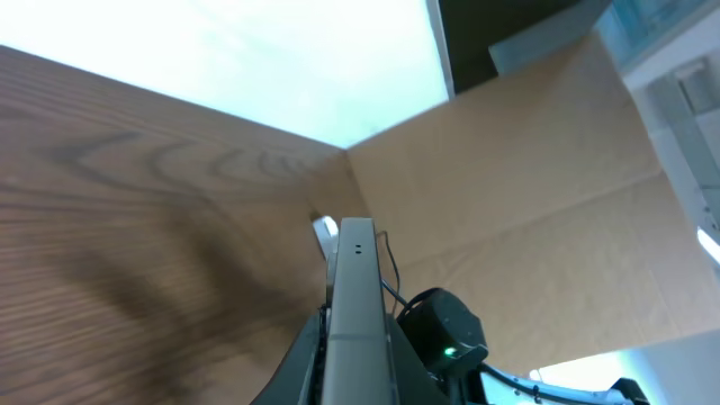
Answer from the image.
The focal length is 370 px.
At what distance from the camera does the surface at (215, 354) appear in millimeters?
Answer:
about 396 millimetres
At what distance from the camera does the surface at (280, 77) appear in millimeters?
Answer:
about 560 millimetres
At what distance from the camera does the surface at (326, 214) appear in millimeters?
Answer:
about 845 millimetres
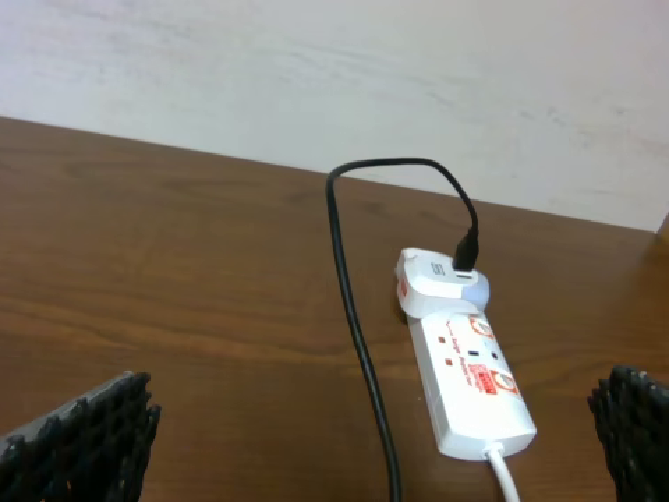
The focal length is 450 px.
At what distance from the camera does the surface at (135, 407) appear in millimeters?
Answer:
about 89 millimetres
At what distance from the camera does the surface at (92, 77) appear in millimeters?
Answer:
about 557 millimetres
At what distance from the camera does the surface at (339, 120) appear in millimeters?
Answer:
about 584 millimetres
